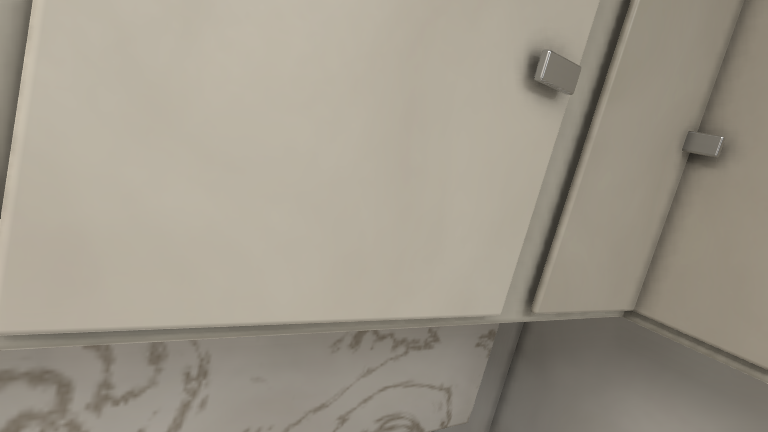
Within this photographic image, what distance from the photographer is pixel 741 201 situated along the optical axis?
966 mm

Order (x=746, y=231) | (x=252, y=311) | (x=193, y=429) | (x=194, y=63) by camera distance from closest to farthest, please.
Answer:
(x=194, y=63) → (x=252, y=311) → (x=746, y=231) → (x=193, y=429)

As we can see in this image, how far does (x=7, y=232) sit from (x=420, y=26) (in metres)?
0.42

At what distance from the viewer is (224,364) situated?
1038 mm

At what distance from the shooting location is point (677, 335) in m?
1.05

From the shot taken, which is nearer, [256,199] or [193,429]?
[256,199]

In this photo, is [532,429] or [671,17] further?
[532,429]

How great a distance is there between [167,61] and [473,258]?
1.523ft

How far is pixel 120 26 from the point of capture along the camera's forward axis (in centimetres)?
39.1

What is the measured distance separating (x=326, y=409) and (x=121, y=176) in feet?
3.16

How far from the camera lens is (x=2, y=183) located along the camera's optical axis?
1.303ft

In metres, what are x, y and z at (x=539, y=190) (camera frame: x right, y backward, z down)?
(0.230, -0.772, -0.038)

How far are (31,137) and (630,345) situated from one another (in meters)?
1.55

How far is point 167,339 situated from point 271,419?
0.71 metres

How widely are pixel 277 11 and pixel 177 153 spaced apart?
0.498 feet

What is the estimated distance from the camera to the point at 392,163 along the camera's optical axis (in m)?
0.59

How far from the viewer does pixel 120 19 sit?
0.39 meters

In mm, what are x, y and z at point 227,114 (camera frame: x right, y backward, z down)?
(-138, -459, -89)

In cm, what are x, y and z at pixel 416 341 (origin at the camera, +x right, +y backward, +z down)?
(8.5, -137.2, 33.0)

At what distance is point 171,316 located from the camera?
1.578ft

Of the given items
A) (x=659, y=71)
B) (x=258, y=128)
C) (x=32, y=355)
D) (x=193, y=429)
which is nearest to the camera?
(x=258, y=128)

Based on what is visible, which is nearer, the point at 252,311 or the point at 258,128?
the point at 258,128

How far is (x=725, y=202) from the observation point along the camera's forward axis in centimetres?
98.6
